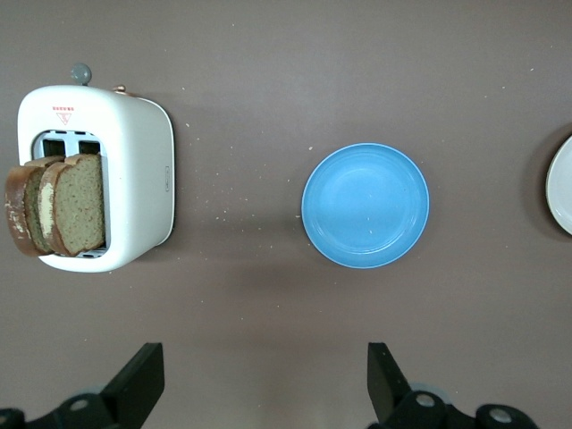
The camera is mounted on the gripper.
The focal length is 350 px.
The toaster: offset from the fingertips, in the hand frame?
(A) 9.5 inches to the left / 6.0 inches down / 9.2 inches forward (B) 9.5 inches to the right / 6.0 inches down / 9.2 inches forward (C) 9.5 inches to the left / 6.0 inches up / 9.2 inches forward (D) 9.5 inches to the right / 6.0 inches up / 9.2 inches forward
(C) 9.5 inches to the left / 6.0 inches up / 9.2 inches forward
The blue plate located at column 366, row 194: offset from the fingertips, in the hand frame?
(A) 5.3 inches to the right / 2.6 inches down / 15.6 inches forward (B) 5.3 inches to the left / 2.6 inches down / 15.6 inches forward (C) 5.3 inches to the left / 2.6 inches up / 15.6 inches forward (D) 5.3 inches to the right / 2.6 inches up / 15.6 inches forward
(D) 5.3 inches to the right / 2.6 inches up / 15.6 inches forward
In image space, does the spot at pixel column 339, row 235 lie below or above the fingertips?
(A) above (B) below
(A) above
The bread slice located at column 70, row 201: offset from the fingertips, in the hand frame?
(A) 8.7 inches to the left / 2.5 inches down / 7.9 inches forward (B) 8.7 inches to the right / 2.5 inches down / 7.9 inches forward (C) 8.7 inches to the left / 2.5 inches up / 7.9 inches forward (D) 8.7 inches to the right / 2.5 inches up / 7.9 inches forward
(C) 8.7 inches to the left / 2.5 inches up / 7.9 inches forward
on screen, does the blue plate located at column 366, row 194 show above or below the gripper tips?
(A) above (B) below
(A) above
